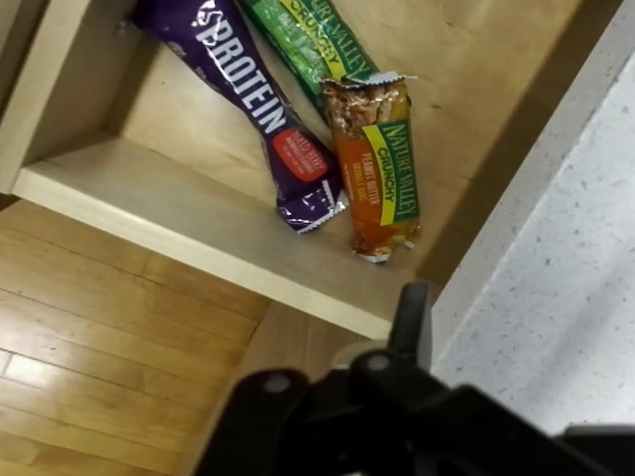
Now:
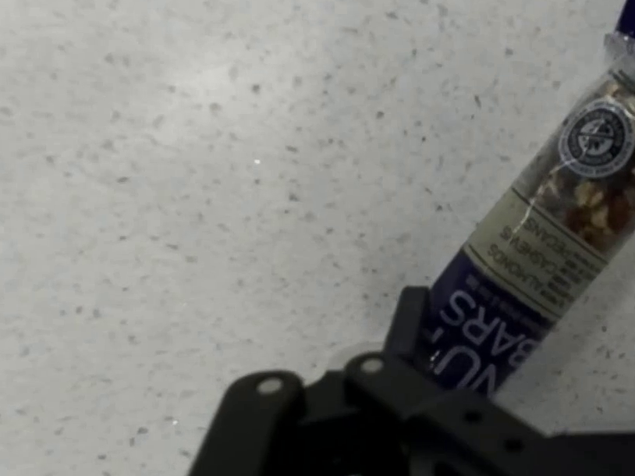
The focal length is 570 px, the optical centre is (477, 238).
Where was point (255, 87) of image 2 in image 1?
out of view
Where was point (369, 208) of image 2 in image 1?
out of view
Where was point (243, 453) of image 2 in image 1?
on the gripper
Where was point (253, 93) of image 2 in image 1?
out of view
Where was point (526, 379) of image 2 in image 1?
out of view
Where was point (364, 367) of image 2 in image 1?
on the gripper
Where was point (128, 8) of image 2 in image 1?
out of view
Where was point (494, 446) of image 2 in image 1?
on the gripper
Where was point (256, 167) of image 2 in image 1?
out of view
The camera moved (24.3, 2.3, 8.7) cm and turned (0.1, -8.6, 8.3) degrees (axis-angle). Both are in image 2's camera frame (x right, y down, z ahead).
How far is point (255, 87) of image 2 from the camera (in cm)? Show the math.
In image 1: out of view, so can't triangulate
Depth by eye ≈ 14.8 cm
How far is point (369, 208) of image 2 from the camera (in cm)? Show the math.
In image 1: out of view, so can't triangulate
Depth by eye ≈ 16.2 cm
